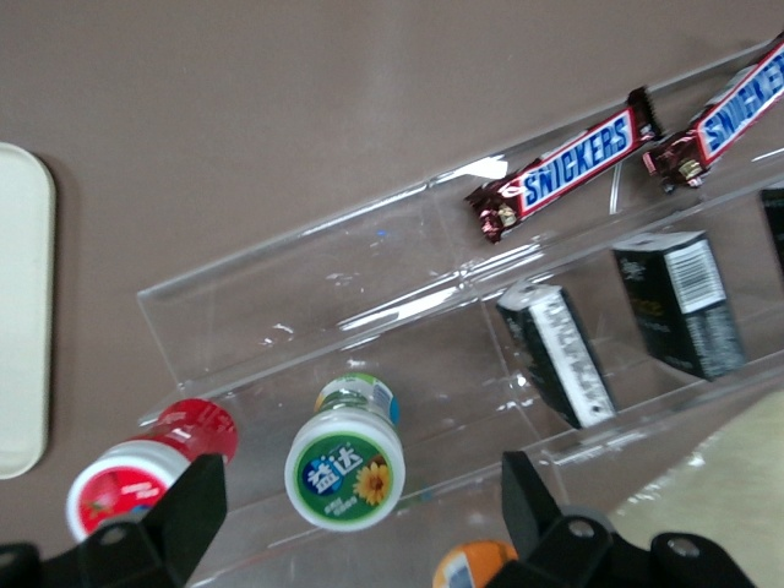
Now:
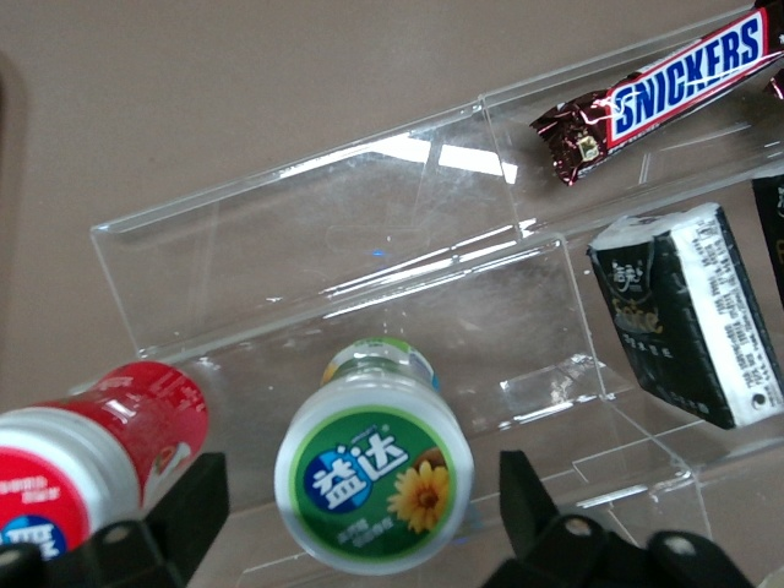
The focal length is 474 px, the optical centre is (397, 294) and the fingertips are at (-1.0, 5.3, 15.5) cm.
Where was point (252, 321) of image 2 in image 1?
[263, 359]
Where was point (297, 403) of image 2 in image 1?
[298, 426]
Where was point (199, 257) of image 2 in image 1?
[217, 308]
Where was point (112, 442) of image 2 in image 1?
[183, 459]
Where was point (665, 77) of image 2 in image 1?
[560, 162]
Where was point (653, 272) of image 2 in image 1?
[525, 330]
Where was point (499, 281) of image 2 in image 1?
[439, 325]
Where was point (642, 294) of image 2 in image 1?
[524, 342]
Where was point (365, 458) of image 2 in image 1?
[337, 462]
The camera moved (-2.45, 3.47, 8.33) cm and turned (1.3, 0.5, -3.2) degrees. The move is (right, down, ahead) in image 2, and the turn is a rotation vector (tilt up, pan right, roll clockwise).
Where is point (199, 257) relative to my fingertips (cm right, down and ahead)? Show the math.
In image 1: (217, 308)
Lens distortion: small
Corrected for the turn = (217, 308) rotated by (-1.3, -0.5, 3.2) degrees = (211, 309)
Shift in y = 309 - 257 = 52 px
Pixels from centre = 309 - 294 = 15 px
Depth = (focal length · move down - pixels from centre · move ahead) / shift = (474 · 3.47 - 15 · 8.33) / 52 = (1644.78 - 124.95) / 52 = 1519.83 / 52 = 29.2 cm
Right of the camera = (x - centre x) · depth / focal length = (199 - 397) · 29.2 / 474 = -12.2 cm
Down from the camera = (y - centre y) · depth / focal length = (257 - 294) · 29.2 / 474 = -2.3 cm
Offset = (right, down, depth) - fingertips = (-12.2, -2.3, 29.2) - (-1.0, 5.3, 15.5) = (-11.2, -7.6, 13.7) cm
Would the fingertips close on that exact spot? no
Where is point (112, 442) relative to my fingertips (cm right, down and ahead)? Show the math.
In image 1: (183, 459)
Lens distortion: small
Corrected for the turn = (183, 459) rotated by (-1.3, -0.5, 3.2) degrees = (167, 459)
Shift in x = 167 - 112 = 55 px
Pixels from centre = 167 - 397 = -230 px
Depth = (focal length · move right - pixels from centre · move ahead) / shift = (474 · (-2.45) - (-230) · 8.33) / 55 = (-1161.3 - (-1915.9)) / 55 = 754.6 / 55 = 13.7 cm
Right of the camera = (x - centre x) · depth / focal length = (112 - 397) · 13.7 / 474 = -8.2 cm
Down from the camera = (y - centre y) · depth / focal length = (442 - 294) · 13.7 / 474 = 4.3 cm
Offset = (right, down, depth) - fingertips = (-8.2, 4.3, 13.7) - (-1.0, 5.3, 15.5) = (-7.2, -1.0, -1.8) cm
Would the fingertips close on that exact spot? no
